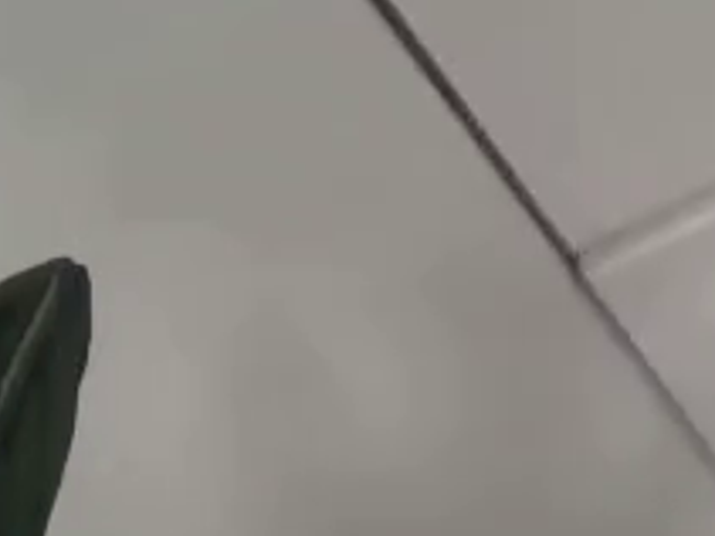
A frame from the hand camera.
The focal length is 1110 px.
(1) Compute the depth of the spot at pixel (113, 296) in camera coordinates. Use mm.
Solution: It's roughly 212 mm from the lens.
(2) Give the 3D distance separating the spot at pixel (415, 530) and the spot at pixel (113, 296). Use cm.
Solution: The distance is about 13.7 cm.
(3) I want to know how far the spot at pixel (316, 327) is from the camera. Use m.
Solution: Estimated at 0.234 m.
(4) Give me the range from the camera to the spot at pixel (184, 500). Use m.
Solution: Looks like 0.274 m.
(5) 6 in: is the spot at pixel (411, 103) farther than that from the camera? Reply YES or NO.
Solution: YES.
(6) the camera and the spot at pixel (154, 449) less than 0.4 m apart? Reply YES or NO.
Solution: YES.
